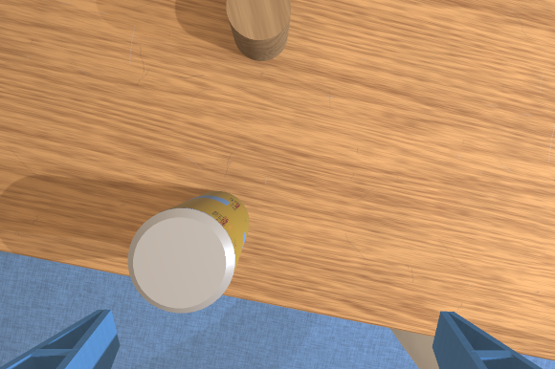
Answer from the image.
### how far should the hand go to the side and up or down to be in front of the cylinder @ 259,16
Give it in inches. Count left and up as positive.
0.7, 2.6

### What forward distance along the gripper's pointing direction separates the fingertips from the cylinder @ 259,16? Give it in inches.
8.5

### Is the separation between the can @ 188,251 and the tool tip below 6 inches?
Yep.

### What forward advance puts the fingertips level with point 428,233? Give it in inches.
8.2

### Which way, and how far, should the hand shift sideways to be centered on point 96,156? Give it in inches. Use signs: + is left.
6.1

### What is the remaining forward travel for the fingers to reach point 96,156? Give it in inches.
8.8

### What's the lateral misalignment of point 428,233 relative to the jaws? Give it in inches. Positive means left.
-4.9

